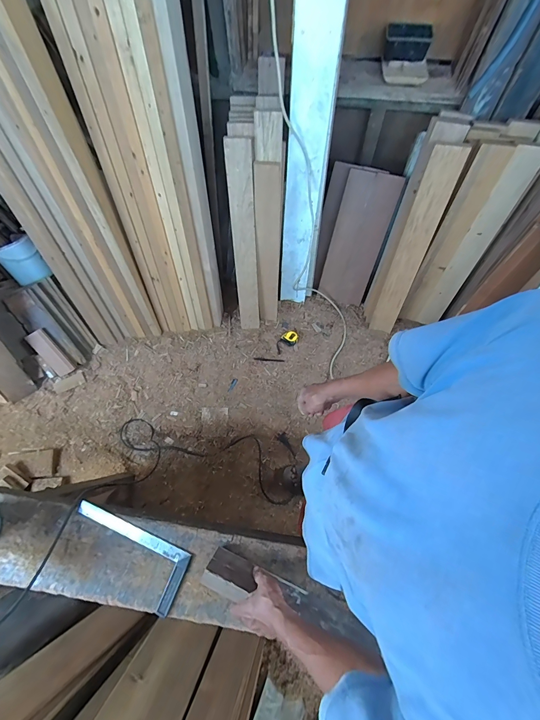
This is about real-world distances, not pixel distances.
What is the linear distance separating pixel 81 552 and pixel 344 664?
63.3 centimetres

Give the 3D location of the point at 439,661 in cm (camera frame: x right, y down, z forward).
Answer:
(11.3, 20.1, 20.9)

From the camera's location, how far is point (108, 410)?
57.53 inches

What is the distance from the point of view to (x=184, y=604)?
0.690m

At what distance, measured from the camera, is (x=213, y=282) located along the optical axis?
4.465 ft

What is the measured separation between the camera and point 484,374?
0.848 feet

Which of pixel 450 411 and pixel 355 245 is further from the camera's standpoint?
pixel 355 245

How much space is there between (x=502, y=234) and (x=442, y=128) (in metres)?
0.512

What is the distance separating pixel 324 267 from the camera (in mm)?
1540

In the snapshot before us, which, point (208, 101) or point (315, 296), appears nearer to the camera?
point (208, 101)

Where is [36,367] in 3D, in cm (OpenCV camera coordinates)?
(-109.6, 3.6, 147.1)

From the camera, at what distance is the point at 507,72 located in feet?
3.489

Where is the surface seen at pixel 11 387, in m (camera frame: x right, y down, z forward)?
(-1.141, 0.121, 1.383)

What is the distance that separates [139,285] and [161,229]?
0.963 feet

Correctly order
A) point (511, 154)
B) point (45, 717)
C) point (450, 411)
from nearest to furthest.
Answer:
point (450, 411) → point (45, 717) → point (511, 154)

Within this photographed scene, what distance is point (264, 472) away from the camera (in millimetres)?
1365

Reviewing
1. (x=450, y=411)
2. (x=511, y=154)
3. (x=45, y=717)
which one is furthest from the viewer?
(x=511, y=154)

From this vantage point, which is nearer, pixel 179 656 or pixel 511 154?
pixel 179 656

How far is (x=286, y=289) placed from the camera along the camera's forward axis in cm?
156.8

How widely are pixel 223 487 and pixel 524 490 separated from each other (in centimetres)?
128.5

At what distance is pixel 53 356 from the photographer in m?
1.437

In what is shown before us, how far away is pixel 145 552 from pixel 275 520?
2.210 feet

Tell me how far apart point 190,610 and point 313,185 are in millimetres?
1330
